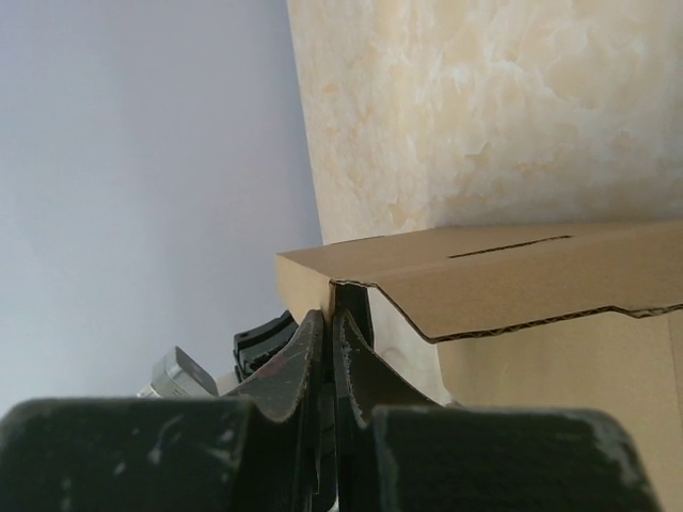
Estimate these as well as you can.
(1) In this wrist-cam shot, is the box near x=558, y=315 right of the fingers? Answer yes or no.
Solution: Yes.
